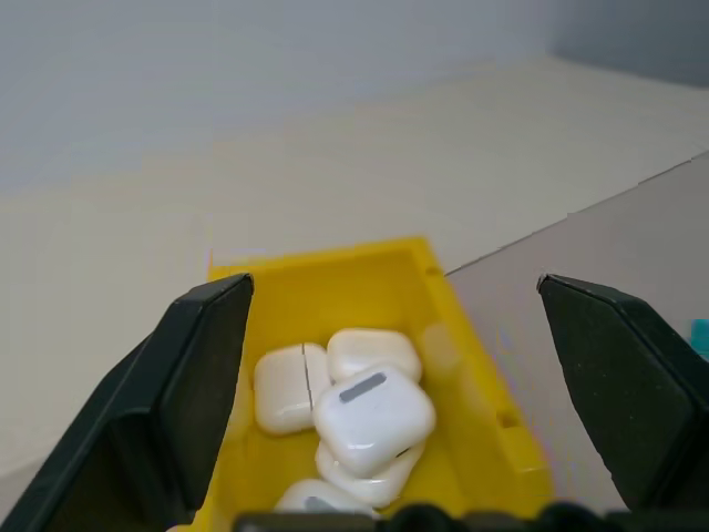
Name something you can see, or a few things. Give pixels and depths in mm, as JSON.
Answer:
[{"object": "bin", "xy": [465, 367], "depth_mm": 178}]

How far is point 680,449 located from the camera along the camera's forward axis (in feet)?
0.20

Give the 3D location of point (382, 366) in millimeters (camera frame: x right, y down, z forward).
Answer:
(14, 50, 220)

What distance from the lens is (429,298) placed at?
21.1 centimetres

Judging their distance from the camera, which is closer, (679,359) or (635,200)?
(679,359)

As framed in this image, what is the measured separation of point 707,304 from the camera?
0.951 feet

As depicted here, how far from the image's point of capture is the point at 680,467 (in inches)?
2.44

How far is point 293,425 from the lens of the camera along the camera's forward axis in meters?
0.22

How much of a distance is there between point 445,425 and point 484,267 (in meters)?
0.16

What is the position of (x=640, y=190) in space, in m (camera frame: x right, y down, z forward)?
(0.282, -0.077, 0.424)

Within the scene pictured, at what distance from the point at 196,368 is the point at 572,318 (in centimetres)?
7.3

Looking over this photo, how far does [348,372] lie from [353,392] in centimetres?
1.6

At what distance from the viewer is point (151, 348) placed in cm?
6.6

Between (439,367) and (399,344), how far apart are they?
35mm

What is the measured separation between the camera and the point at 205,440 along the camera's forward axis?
0.235 feet

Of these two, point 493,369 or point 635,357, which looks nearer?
point 635,357

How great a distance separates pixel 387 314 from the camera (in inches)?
9.98

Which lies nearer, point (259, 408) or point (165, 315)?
point (165, 315)
